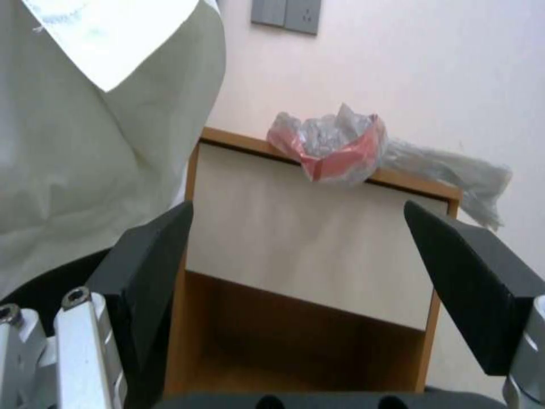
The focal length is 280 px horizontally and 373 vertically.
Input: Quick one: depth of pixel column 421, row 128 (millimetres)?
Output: 700 millimetres
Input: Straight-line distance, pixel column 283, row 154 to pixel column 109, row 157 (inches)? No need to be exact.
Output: 8 inches
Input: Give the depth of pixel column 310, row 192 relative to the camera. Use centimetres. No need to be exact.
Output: 40 centimetres
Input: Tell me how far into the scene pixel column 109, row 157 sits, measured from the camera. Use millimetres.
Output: 244 millimetres
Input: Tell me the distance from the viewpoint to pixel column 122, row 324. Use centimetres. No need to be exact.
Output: 8 centimetres
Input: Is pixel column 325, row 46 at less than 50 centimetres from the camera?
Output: no
